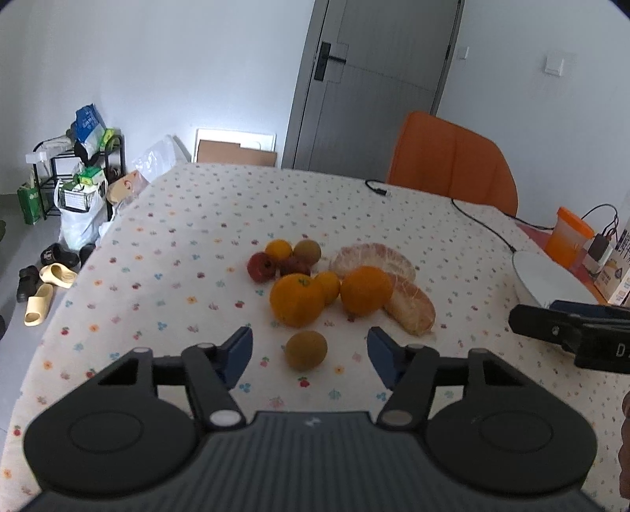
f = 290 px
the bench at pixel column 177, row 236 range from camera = 0.27 m.
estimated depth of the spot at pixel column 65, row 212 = 1.12 m.
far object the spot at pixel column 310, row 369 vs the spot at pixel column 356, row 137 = The spot at pixel column 356, row 137.
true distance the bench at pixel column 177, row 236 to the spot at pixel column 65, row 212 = 1.47 m.
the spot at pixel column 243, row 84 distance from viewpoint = 1.36 m.
